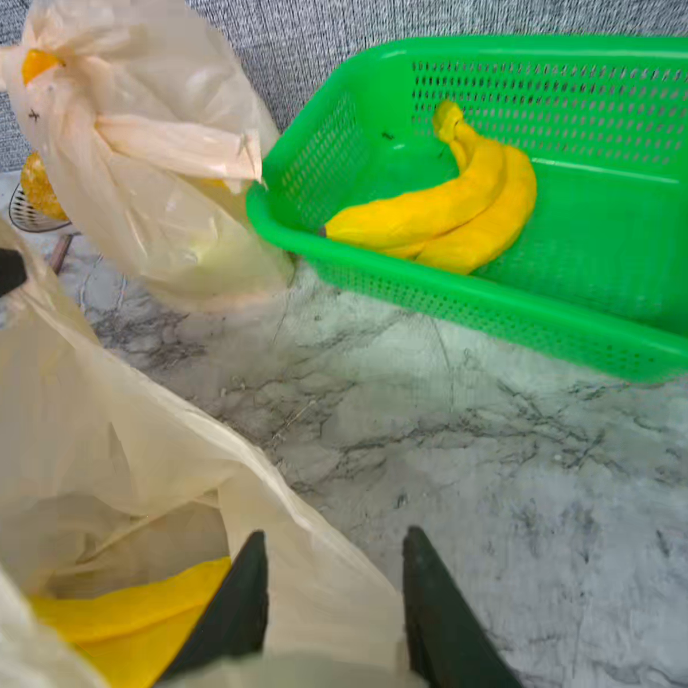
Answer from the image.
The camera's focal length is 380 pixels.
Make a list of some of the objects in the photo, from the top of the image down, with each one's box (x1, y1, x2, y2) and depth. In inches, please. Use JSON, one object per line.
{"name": "yellow banana", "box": [22, 49, 65, 85], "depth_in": 9.7}
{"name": "yellow banana", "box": [325, 122, 504, 251], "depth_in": 11.7}
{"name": "yellow banana", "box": [416, 146, 537, 275], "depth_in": 12.0}

